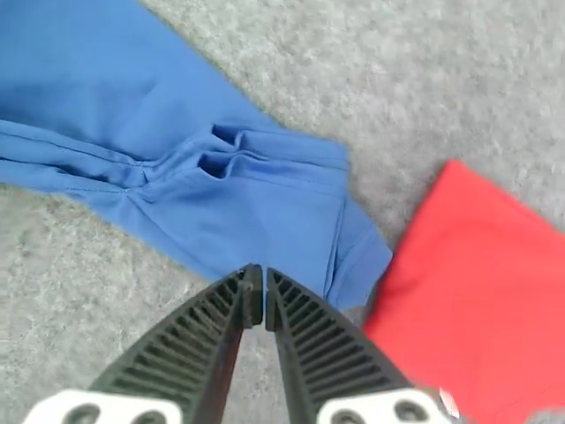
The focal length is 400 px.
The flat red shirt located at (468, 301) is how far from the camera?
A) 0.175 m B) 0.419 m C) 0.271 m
C) 0.271 m
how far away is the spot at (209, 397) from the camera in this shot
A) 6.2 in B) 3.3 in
B) 3.3 in
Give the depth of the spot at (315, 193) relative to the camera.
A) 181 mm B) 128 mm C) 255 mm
C) 255 mm
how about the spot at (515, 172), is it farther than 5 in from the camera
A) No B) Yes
B) Yes
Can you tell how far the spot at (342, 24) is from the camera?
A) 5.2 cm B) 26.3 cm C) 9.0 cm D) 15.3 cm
B) 26.3 cm
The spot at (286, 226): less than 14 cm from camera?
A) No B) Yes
A) No
